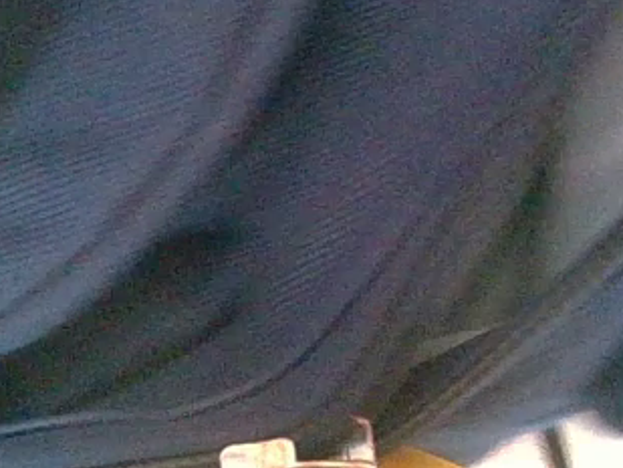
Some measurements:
How much distance separates the camera from the spot at pixel (33, 188)? Roughly is fine. Reply in plain English.

The spot at pixel (33, 188) has a depth from the camera of 10 cm.

What distance is there between the spot at pixel (430, 75) and the spot at pixel (97, 120)? Roughly is fine. Reply in plain English.

Going straight from the spot at pixel (430, 75) to the spot at pixel (97, 120) covers 4 cm.

Judging from the image, how far is the spot at pixel (79, 190) from the spot at pixel (238, 23)? Roughly is fine. Reply in plain English.

Taking depth into account, the spot at pixel (79, 190) and the spot at pixel (238, 23) are 3 cm apart.

Estimate how far the spot at pixel (402, 53) lies from the spot at pixel (33, 188) in the physical scene. Roughly is fine. Reply in plain English.

As the crow flies, the spot at pixel (33, 188) to the spot at pixel (402, 53) is 5 cm.

Please tell me the depth of the spot at pixel (430, 75) as seen from the camera. Roughly is fine. Reply in plain English.

In this image, the depth of the spot at pixel (430, 75) is roughly 10 cm.

In this picture, how far from the camera is the spot at pixel (97, 120)? Roughly is fine. Reply in plain English.

The camera is separated from the spot at pixel (97, 120) by 9 cm.

